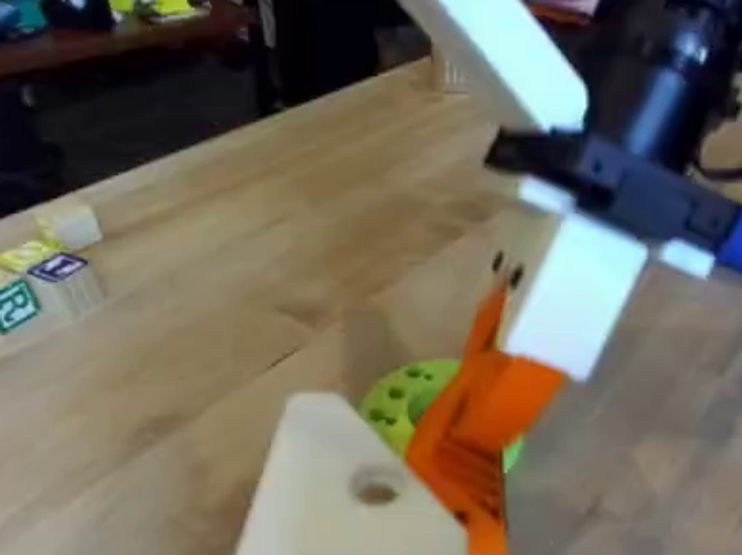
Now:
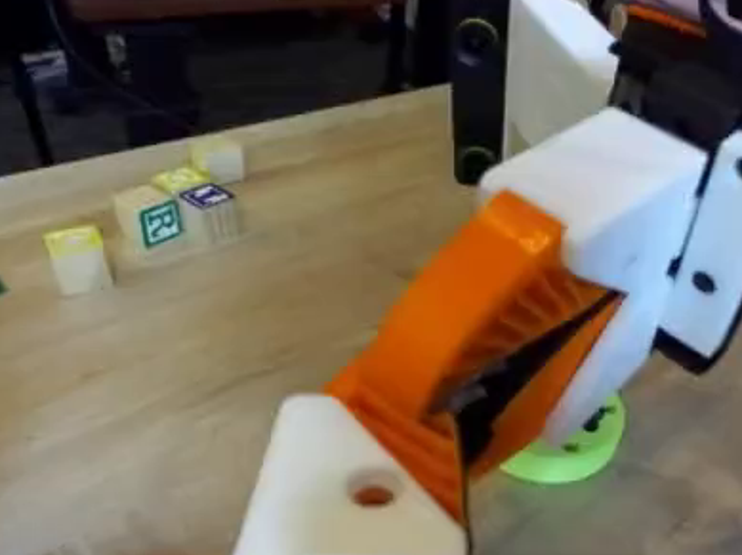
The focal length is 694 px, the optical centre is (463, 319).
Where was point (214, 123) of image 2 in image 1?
[82, 177]
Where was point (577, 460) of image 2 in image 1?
hidden
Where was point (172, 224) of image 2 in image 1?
[26, 303]
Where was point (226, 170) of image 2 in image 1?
[77, 235]
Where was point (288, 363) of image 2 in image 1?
[175, 427]
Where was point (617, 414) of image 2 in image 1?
hidden
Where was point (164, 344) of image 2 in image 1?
[36, 435]
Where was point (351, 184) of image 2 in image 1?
[219, 224]
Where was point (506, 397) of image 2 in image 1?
moved
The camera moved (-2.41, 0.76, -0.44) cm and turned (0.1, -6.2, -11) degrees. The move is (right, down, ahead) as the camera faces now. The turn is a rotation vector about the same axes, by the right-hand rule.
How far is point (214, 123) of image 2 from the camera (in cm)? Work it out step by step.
Match in image 1: (82, 177)
Lens distortion: small
Corrected for the turn = (82, 177) rotated by (-0.1, 6.2, 11) degrees = (206, 125)
Parallax in x = 206 - 214 = -8 px, too small to triangulate
Estimated depth: about 240.1 cm
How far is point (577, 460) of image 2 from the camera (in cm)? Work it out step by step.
Match in image 1: hidden, so can't triangulate
Estimated depth: about 35.7 cm
